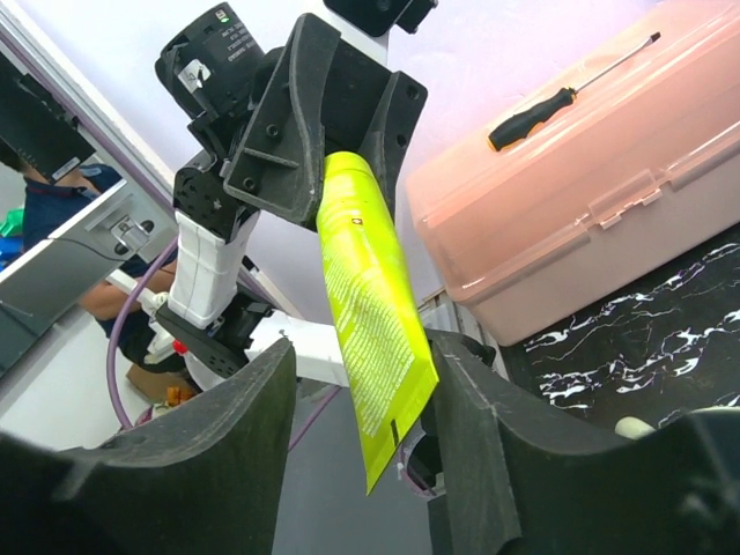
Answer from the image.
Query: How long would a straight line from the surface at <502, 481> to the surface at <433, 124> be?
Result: Estimated: 0.658 meters.
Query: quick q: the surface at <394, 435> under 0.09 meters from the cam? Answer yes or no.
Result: No
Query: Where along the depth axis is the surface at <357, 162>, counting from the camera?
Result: Around 0.220 meters.
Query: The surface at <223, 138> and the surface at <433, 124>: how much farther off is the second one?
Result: The surface at <433, 124> is 0.341 meters farther back.
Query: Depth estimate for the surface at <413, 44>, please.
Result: Its depth is about 0.640 meters.
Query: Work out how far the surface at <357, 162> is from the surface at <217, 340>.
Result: They're about 0.397 meters apart.
